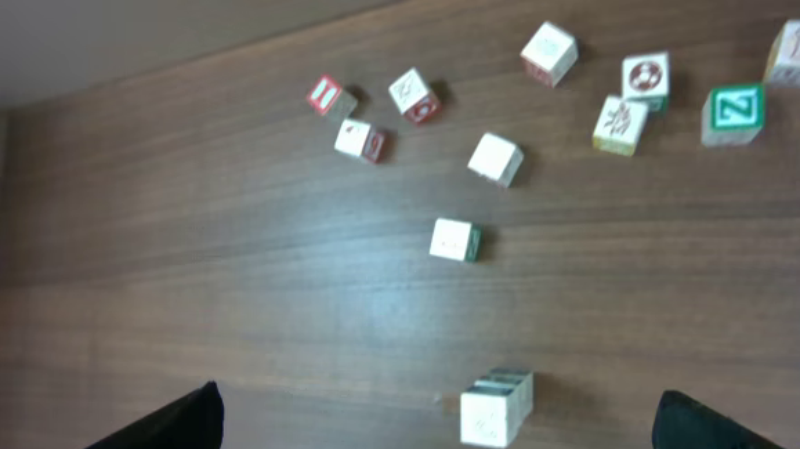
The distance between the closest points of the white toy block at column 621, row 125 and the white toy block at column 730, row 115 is 3.5 cm.
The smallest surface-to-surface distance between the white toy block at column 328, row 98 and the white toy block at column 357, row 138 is 2.3 cm.
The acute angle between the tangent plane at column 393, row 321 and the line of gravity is 90 deg.
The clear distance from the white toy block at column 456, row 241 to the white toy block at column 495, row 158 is 3.8 cm.
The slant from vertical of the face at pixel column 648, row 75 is 88 deg.
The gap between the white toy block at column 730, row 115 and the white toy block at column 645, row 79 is 2.4 cm.
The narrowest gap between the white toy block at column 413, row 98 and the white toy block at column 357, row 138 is 2.7 cm.
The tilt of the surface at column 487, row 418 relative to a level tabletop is 8 deg.
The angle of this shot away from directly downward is 28 deg.
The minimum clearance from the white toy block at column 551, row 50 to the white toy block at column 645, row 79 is 3.9 cm.
